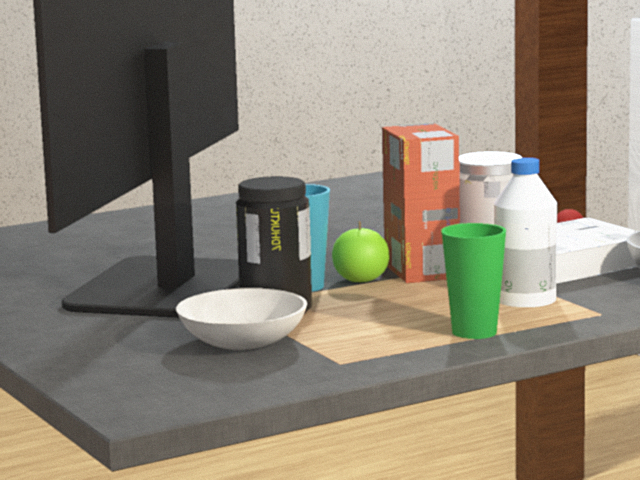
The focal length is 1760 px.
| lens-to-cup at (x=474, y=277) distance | 1.77 metres |
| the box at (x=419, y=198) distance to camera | 1.98 metres |
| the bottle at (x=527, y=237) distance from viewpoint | 1.88 metres |
